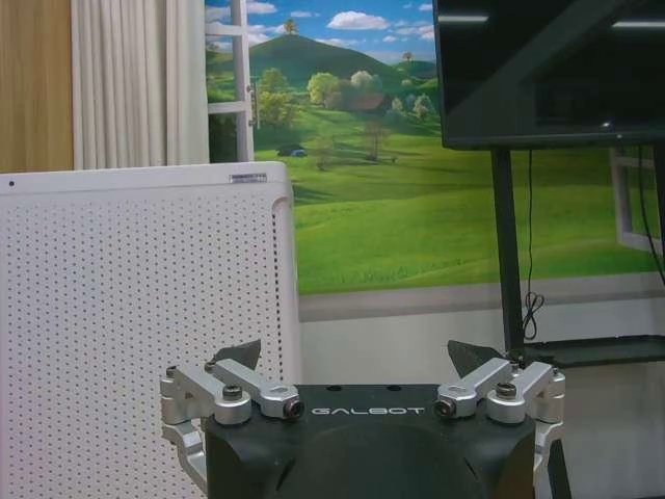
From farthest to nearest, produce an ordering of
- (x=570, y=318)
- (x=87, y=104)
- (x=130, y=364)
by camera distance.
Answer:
(x=570, y=318) > (x=87, y=104) > (x=130, y=364)

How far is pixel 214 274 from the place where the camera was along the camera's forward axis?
0.77 m

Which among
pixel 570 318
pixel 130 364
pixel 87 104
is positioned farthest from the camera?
pixel 570 318

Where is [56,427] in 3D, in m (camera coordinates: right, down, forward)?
(-0.511, 0.318, 0.750)

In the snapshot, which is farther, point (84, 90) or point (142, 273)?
point (84, 90)

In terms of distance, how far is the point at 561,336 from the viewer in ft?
4.28

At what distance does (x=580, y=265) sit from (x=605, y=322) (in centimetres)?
20.1

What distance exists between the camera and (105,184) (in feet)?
2.52

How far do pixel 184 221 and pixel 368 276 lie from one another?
26.47 inches

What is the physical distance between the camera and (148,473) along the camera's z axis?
74.9 cm

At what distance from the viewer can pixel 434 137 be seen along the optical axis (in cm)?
132.4

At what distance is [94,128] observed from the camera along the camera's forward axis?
1147 millimetres

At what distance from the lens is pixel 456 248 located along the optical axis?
1312 mm

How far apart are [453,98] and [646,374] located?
1088mm

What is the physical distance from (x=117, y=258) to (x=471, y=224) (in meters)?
1.02

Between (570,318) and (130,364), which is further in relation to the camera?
(570,318)

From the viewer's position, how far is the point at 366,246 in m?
1.31

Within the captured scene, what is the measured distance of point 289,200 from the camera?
790 mm

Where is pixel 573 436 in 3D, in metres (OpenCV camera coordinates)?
(0.766, 0.577, 1.296)

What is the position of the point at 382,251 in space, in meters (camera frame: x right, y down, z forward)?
(0.157, -0.014, 1.307)

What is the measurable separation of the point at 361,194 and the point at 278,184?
56.5 centimetres

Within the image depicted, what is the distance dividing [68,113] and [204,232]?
69.6 cm

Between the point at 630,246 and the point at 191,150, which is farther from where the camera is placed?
the point at 630,246
